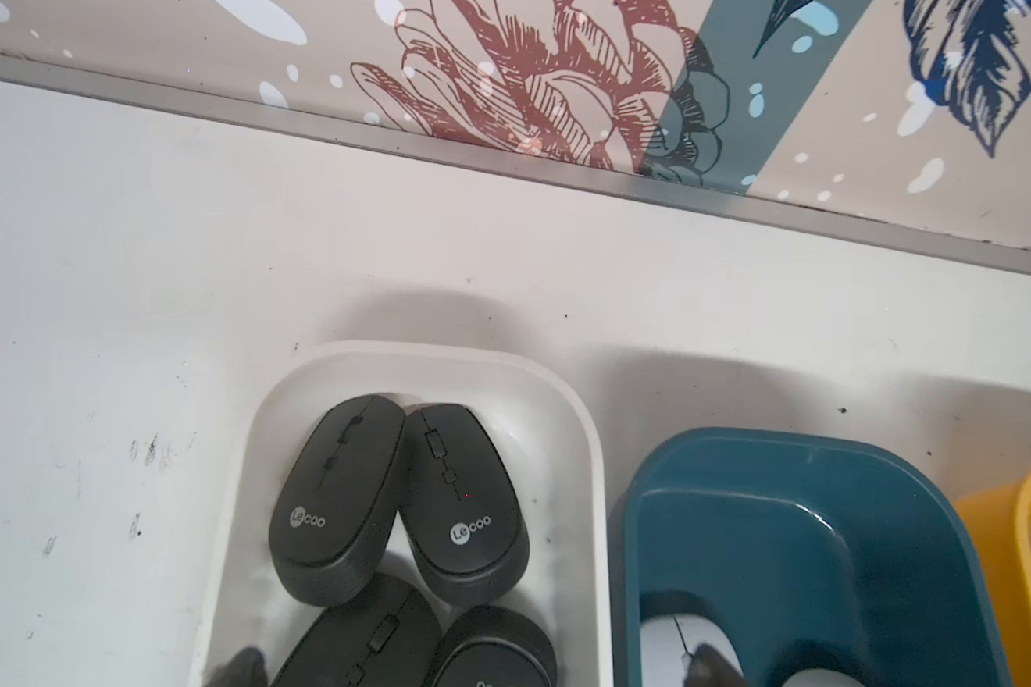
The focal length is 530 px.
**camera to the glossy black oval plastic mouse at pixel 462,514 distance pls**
Approx. 26 centimeters

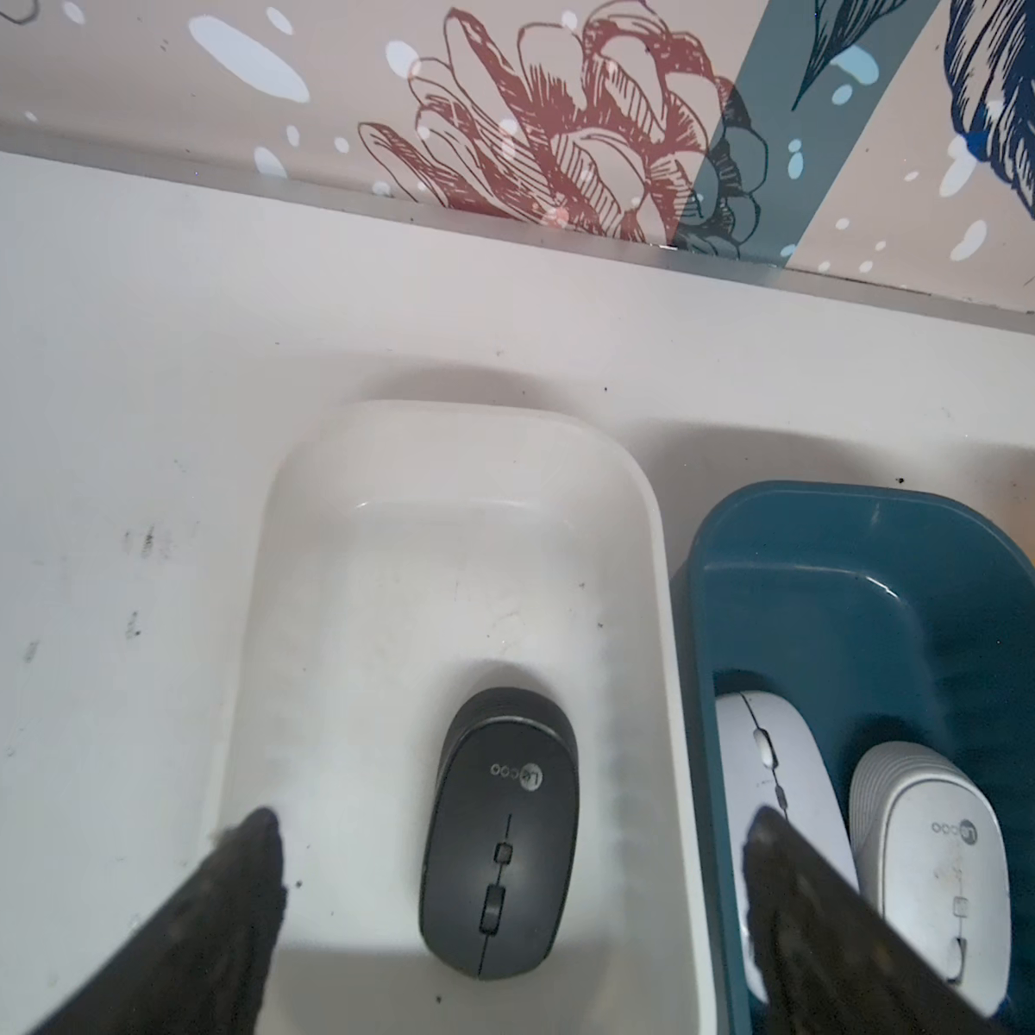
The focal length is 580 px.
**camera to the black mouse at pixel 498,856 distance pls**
Approx. 22 centimeters

